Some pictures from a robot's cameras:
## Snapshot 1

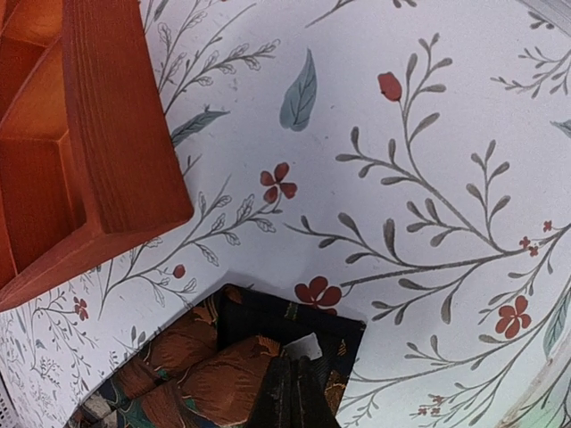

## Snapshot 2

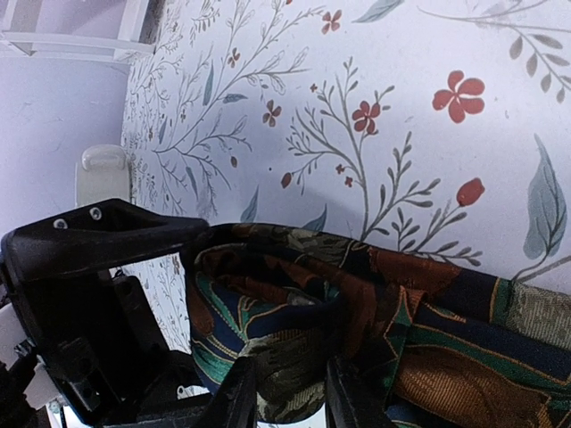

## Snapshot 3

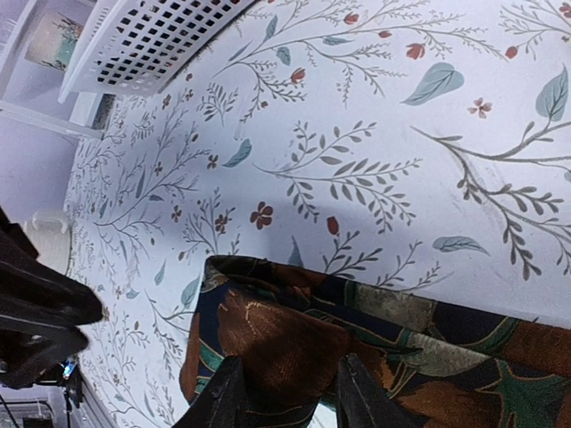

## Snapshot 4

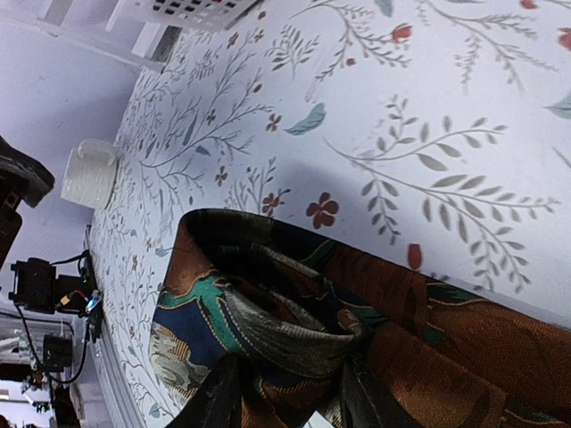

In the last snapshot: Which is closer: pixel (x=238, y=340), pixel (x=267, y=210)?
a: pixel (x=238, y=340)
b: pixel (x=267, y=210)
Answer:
a: pixel (x=238, y=340)
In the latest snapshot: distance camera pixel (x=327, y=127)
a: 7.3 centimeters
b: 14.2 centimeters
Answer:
b: 14.2 centimeters
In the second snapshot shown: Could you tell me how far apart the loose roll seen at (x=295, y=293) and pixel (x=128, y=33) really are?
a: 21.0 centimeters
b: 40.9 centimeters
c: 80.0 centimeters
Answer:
b: 40.9 centimeters
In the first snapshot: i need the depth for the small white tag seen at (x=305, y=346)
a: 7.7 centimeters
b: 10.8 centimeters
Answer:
b: 10.8 centimeters
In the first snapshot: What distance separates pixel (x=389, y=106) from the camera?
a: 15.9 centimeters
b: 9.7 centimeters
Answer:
b: 9.7 centimeters
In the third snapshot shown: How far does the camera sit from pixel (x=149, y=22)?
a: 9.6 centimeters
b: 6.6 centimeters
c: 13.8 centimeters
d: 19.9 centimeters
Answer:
d: 19.9 centimeters
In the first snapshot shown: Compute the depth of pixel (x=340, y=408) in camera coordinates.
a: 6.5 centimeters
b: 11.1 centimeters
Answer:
b: 11.1 centimeters
